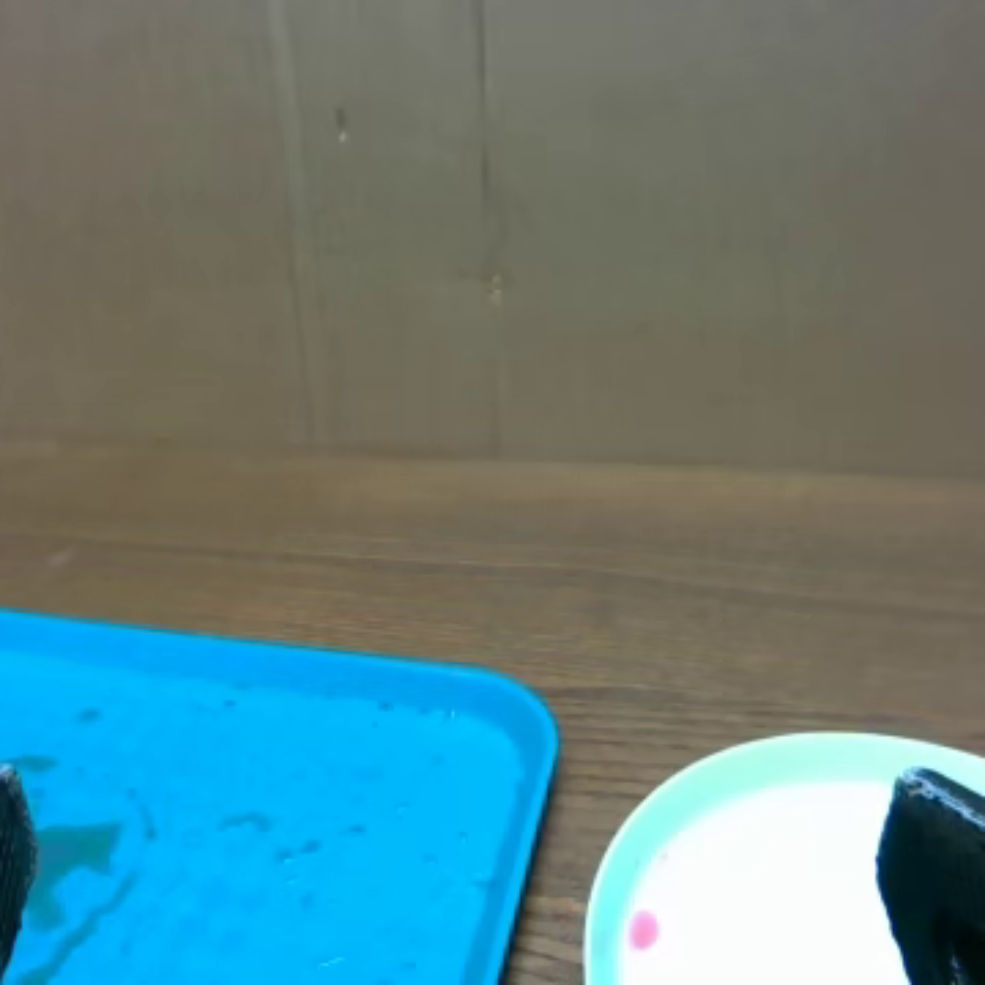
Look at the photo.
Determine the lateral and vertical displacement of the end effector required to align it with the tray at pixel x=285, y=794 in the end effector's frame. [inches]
2.7 inches to the left, 7.5 inches down.
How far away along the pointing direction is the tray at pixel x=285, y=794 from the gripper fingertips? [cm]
~20.2 centimeters.
